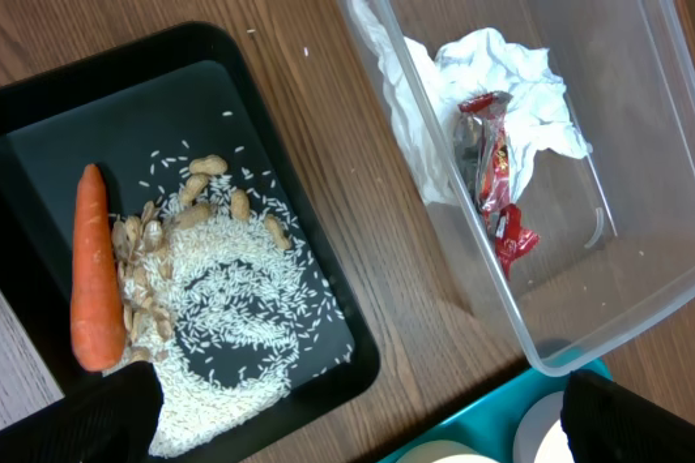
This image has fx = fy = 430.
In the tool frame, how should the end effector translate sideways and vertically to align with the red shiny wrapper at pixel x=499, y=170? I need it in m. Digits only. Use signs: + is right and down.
[0.099, 0.020]
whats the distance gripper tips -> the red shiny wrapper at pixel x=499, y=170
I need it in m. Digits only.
0.249
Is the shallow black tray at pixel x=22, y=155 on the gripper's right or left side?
left
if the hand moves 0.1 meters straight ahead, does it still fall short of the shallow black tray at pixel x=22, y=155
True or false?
True
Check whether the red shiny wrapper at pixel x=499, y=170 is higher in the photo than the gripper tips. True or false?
True
